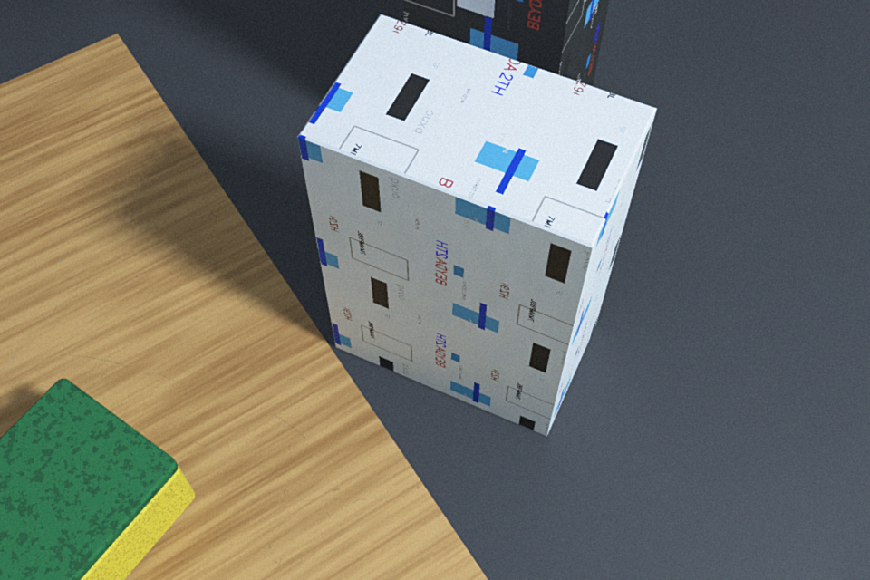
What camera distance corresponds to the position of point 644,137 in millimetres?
340

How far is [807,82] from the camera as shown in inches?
21.46

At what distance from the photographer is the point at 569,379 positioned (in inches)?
17.39

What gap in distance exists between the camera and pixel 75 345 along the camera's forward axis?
466mm

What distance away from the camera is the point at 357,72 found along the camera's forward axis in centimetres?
34.9

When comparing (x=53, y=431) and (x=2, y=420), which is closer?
(x=53, y=431)

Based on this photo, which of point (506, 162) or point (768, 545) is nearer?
point (506, 162)

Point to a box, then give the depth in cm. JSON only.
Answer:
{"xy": [468, 215], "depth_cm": 32.9}

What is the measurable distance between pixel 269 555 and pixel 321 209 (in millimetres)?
148

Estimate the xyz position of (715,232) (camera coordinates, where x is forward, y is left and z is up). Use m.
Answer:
(0.497, -0.136, 0.028)

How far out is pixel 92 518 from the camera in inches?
15.12

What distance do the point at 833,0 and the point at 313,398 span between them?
0.370m

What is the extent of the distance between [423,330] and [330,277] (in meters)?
0.043

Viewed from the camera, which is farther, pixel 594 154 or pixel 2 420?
pixel 2 420

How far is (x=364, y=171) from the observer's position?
33.5 cm

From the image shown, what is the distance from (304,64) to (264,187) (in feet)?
0.271

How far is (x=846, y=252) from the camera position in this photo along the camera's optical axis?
1.611ft

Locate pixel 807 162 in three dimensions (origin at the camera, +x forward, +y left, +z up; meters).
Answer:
(0.518, -0.188, 0.064)
